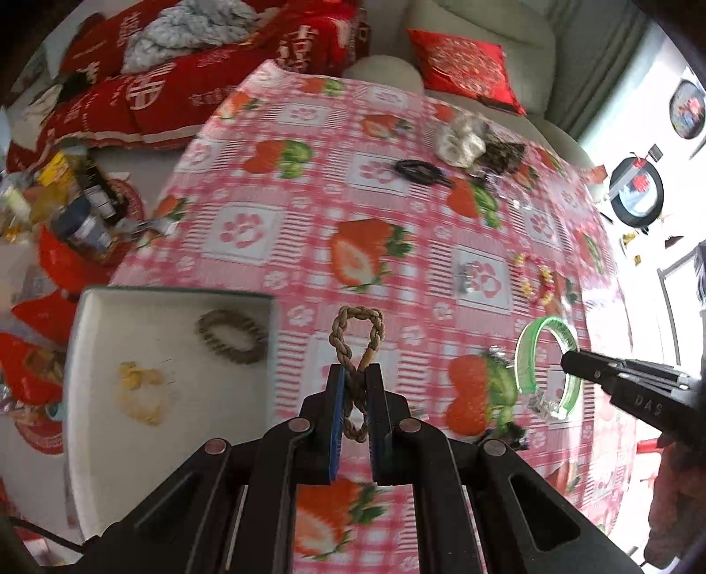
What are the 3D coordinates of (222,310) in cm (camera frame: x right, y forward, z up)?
(-11.0, 20.5, -0.7)

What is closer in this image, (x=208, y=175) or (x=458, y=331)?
(x=458, y=331)

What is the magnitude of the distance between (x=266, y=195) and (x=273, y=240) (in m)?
0.064

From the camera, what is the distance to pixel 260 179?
11.05 inches

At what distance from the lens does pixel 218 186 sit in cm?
27.2

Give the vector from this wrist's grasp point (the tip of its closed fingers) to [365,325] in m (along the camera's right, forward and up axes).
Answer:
(0.008, 0.103, 0.015)

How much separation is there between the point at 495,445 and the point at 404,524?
0.603ft

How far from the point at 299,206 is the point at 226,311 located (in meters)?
0.136

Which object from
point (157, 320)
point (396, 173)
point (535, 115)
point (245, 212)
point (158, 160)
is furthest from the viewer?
point (158, 160)

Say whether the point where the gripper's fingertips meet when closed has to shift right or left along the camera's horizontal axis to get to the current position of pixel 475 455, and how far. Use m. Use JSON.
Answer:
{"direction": "right", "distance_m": 0.034}

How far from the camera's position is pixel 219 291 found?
0.192 metres

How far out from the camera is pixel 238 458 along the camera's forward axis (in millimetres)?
63

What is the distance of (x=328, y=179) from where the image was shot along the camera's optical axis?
293 mm

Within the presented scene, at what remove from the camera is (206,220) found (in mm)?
253

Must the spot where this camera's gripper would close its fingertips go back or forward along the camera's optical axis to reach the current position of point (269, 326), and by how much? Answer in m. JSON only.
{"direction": "forward", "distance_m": 0.071}

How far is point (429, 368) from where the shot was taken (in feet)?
0.744

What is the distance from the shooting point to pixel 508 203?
0.333 meters

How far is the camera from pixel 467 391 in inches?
8.78

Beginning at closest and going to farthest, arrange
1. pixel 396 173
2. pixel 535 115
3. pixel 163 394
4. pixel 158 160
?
pixel 163 394 → pixel 396 173 → pixel 535 115 → pixel 158 160

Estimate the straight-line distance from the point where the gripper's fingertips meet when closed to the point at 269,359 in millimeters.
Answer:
77

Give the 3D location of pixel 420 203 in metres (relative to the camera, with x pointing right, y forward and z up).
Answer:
(0.076, 0.298, 0.115)

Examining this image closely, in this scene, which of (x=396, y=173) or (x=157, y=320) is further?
(x=396, y=173)

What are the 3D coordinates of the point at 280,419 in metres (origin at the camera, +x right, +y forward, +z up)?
(-0.059, 0.193, -0.092)

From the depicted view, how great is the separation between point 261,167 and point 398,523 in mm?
400

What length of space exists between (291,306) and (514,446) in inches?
9.62

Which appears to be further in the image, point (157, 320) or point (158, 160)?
point (158, 160)

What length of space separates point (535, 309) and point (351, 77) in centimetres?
74.6
